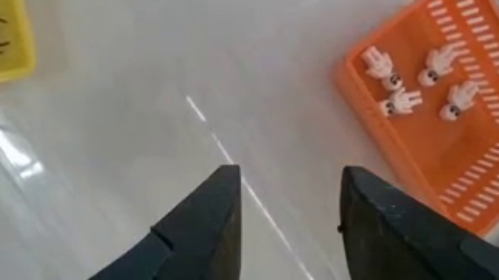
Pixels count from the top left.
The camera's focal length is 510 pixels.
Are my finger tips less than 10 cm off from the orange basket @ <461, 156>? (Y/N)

N.

